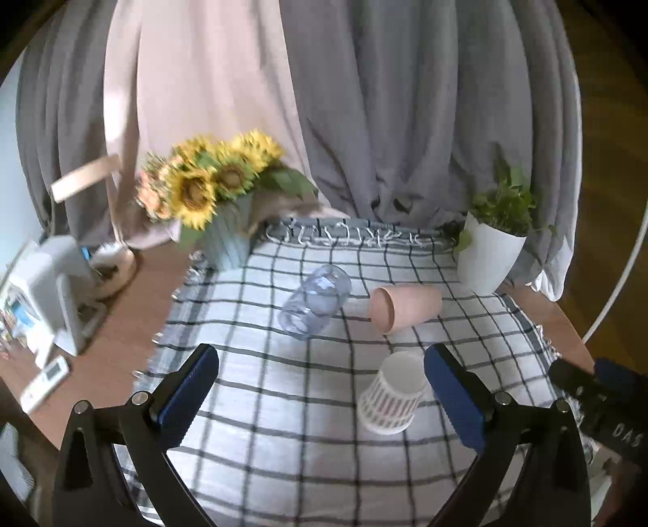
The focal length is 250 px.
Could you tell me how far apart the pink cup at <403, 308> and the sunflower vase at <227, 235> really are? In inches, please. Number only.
13.4
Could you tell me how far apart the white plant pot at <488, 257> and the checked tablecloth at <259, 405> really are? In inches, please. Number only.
18.6
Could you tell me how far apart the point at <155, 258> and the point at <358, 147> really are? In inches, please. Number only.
22.3
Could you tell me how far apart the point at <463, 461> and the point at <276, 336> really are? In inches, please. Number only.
12.8
